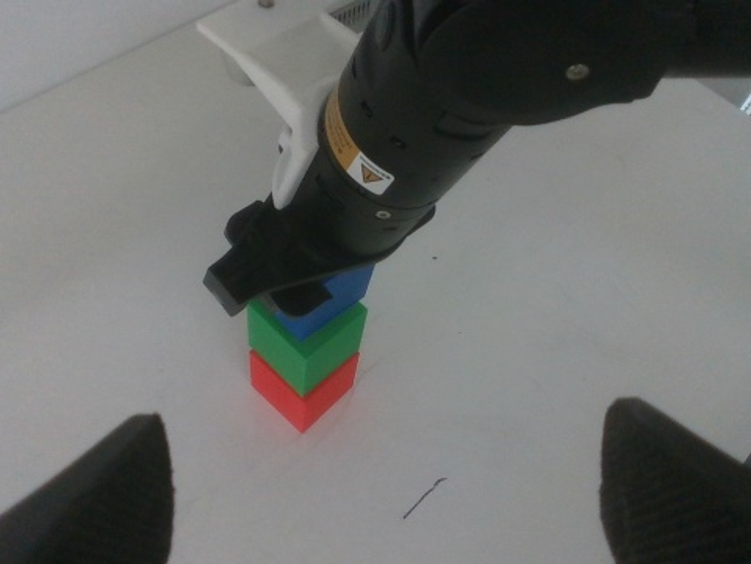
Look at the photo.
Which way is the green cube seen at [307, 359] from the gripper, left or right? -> left
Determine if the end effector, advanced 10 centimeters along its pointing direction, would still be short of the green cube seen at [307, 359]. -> yes
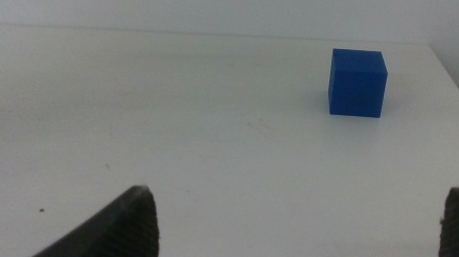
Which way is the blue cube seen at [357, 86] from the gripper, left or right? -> right
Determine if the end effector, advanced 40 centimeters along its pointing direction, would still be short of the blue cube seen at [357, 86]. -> no
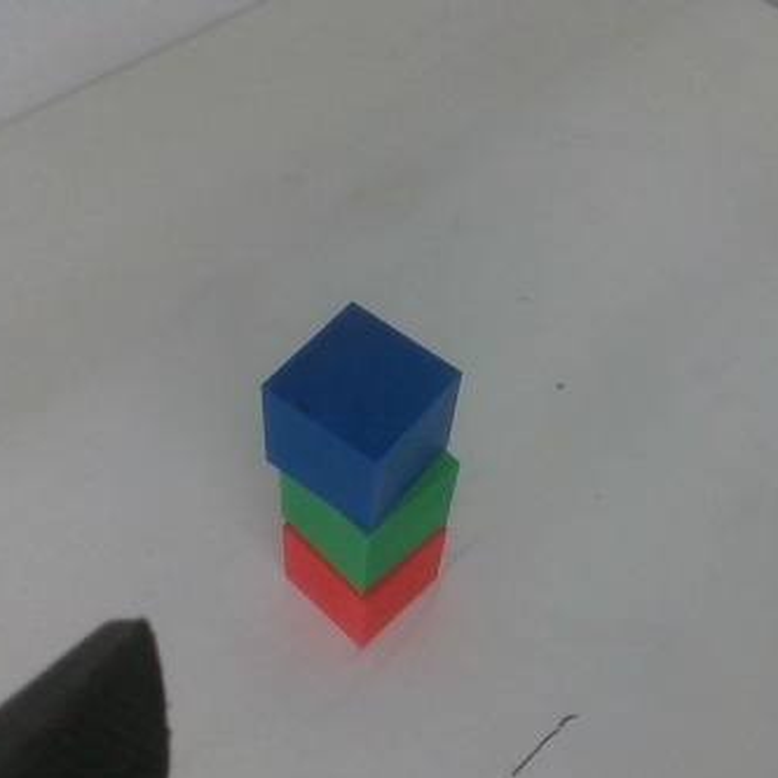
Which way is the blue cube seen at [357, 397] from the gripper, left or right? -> left
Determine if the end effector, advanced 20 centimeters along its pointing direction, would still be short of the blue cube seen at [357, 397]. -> yes
